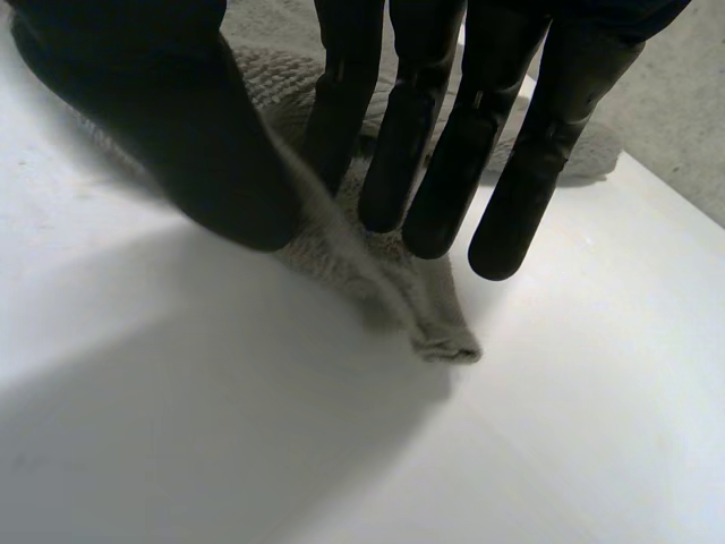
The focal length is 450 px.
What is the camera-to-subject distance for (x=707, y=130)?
49.7cm

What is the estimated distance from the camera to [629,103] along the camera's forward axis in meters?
0.532

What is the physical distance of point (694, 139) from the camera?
506 millimetres

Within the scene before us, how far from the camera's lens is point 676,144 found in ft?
1.697

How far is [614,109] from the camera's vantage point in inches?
21.37

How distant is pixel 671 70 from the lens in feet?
1.637

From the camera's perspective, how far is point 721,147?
495mm

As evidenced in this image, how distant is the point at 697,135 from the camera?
1.652ft

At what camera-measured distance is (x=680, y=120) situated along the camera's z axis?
0.508 metres
